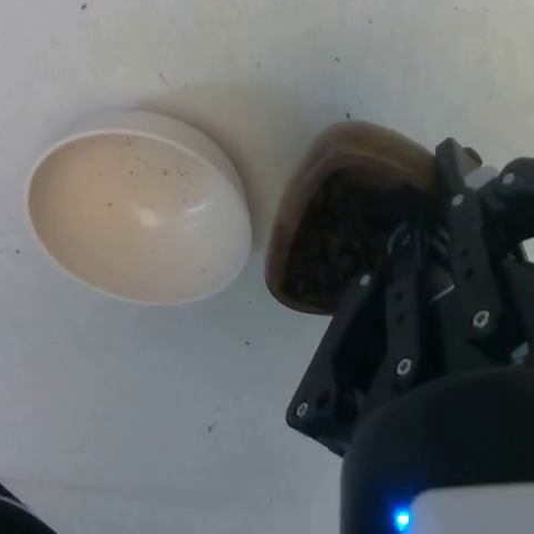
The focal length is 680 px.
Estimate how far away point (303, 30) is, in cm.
35.2
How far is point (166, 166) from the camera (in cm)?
40.5
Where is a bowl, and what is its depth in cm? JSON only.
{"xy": [136, 208], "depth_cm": 42.0}
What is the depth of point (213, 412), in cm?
57.3
